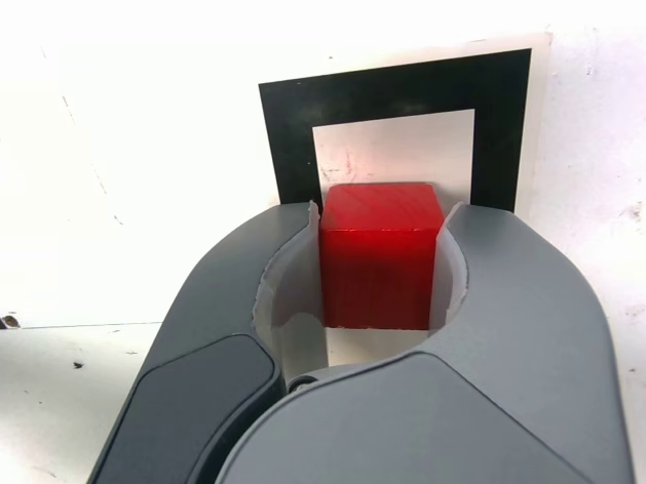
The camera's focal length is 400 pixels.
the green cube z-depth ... not in this picture
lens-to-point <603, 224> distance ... 0.168 m
